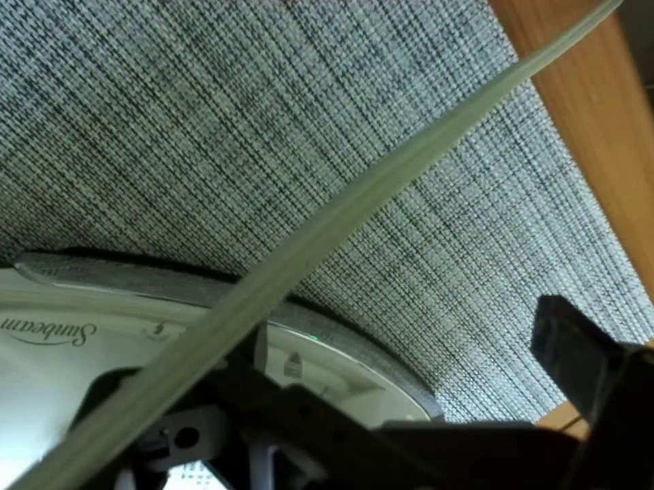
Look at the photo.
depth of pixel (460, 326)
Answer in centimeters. 25.7
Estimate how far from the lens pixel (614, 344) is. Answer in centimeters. 13.1
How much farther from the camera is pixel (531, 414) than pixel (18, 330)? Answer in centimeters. 11.5
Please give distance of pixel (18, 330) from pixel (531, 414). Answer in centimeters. 25.8
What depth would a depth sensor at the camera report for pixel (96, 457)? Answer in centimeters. 8.3
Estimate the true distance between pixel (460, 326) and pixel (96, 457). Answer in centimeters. 20.4
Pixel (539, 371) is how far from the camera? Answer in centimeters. 27.6
